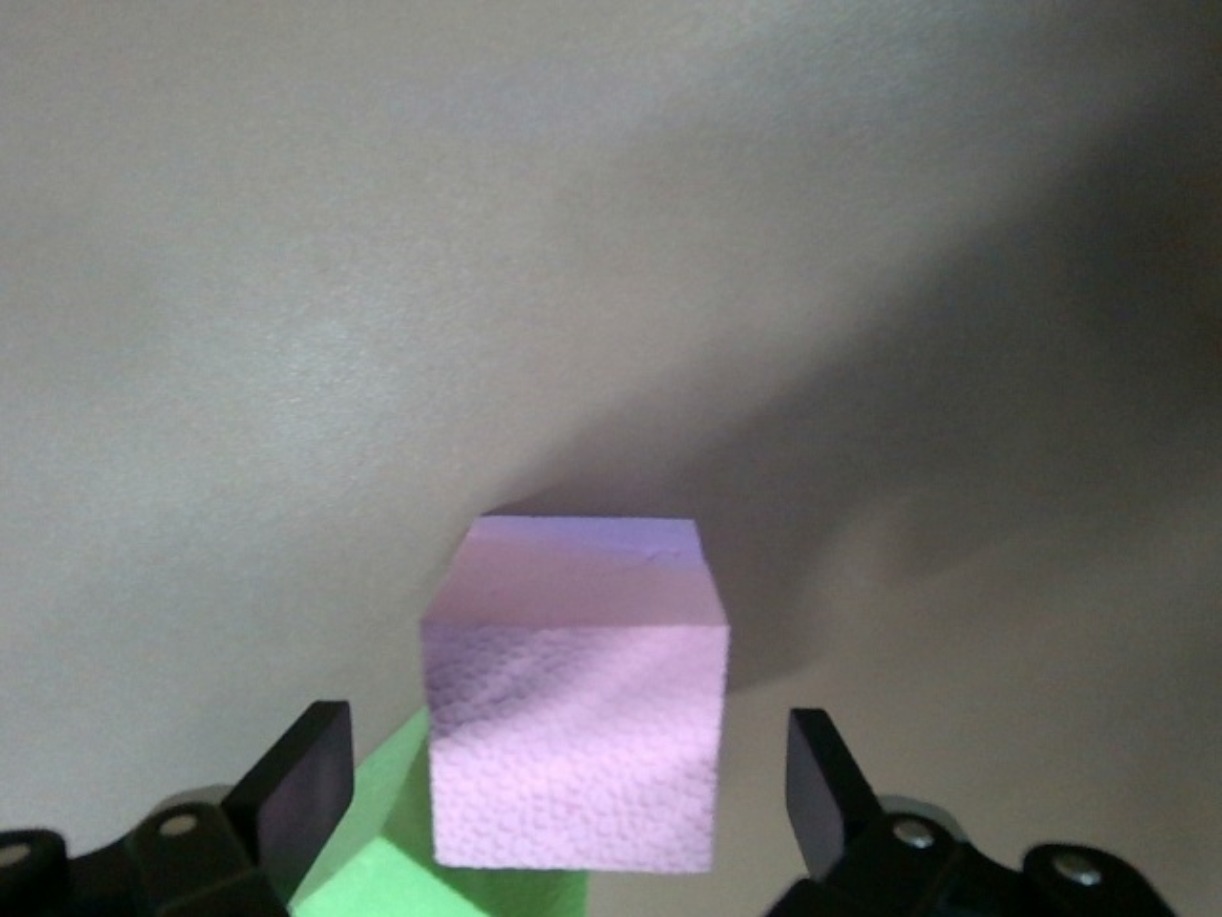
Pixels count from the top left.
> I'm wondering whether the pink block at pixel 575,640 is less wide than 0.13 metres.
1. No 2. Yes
2
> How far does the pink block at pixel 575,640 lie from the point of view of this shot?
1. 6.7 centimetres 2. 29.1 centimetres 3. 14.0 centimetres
3
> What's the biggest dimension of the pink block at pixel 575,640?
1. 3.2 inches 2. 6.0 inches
1
